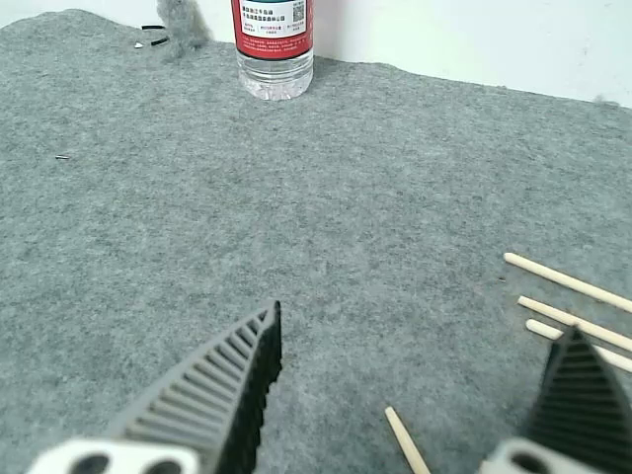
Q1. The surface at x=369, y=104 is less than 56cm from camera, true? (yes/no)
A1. Yes

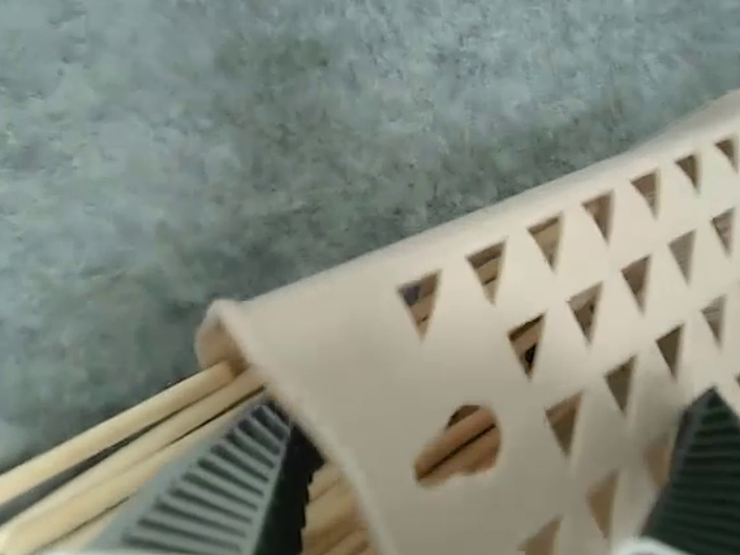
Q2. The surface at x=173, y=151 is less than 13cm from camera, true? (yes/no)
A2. No

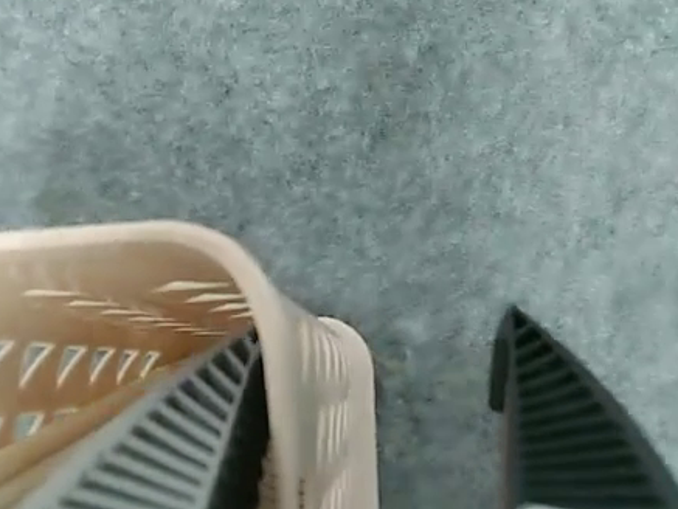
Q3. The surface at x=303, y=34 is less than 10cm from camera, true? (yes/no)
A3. No

